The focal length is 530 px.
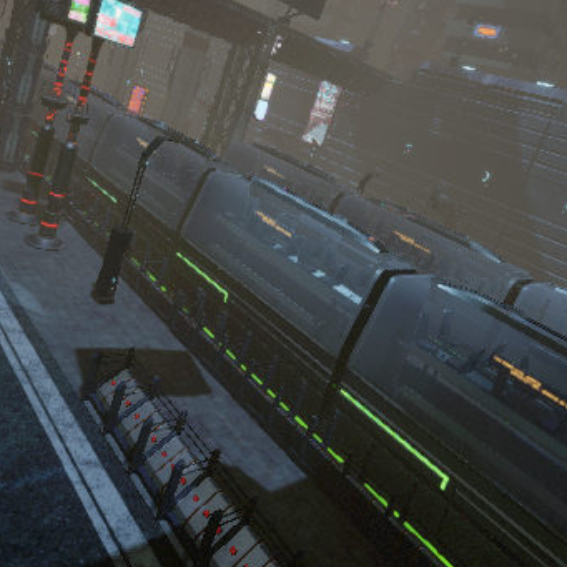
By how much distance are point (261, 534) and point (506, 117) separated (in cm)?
3225

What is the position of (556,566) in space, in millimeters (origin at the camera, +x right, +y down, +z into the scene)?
(5070, 5128, 11105)

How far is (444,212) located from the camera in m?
35.2

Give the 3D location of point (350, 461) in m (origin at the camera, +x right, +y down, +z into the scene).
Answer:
(1.42, 3.74, 12.45)

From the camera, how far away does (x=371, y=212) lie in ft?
140

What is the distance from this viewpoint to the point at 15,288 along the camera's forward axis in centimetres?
1622

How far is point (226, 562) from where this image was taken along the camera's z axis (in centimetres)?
990

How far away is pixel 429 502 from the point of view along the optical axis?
1292cm

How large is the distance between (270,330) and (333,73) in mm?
26715

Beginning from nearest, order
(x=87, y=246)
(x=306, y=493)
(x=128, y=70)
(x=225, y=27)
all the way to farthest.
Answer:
(x=306, y=493) < (x=87, y=246) < (x=225, y=27) < (x=128, y=70)

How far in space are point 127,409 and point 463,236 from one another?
13769 millimetres

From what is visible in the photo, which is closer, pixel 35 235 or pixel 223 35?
pixel 35 235

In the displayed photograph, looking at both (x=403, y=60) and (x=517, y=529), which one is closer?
(x=517, y=529)

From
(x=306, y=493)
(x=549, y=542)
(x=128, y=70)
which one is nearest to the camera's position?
(x=549, y=542)

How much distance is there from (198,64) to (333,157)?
539 inches

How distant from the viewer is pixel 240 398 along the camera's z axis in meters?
14.9

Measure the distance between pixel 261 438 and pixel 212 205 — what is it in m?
8.84

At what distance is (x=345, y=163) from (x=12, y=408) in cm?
3632

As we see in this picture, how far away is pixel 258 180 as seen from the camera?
59.1 ft

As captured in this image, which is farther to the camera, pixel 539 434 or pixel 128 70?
pixel 128 70

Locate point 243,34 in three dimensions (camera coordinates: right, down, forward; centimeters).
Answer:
(-246, -1527, 3036)

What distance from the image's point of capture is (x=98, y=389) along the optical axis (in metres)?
12.9

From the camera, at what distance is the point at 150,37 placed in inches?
2557
